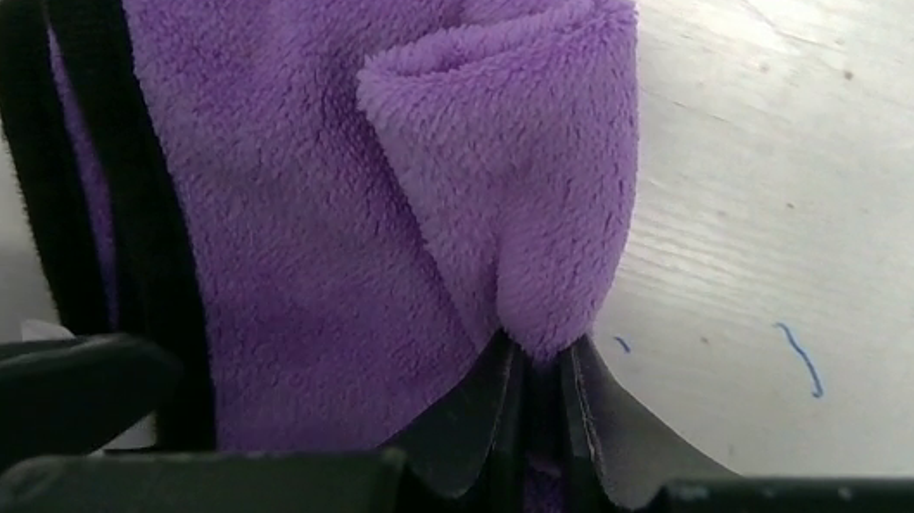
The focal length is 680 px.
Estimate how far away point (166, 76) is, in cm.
11.4
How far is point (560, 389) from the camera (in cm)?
11.1
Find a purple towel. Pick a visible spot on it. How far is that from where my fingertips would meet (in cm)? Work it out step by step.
Where the fingertips would meet: at (541, 343), depth ≈ 14.9 cm
Purple towel: at (313, 173), depth ≈ 12.5 cm
Forward = object depth − fingertip depth = 12.5 − 14.9 = -2.4 cm
Right of the fingertips ≈ -4.2 cm
Down from the fingertips ≈ -3.4 cm
Straight-line distance = √(forward² + right² + down²) = √((-2.4)² + (-4.2)² + (-3.4)²) = 5.9 cm
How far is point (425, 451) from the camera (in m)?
0.079
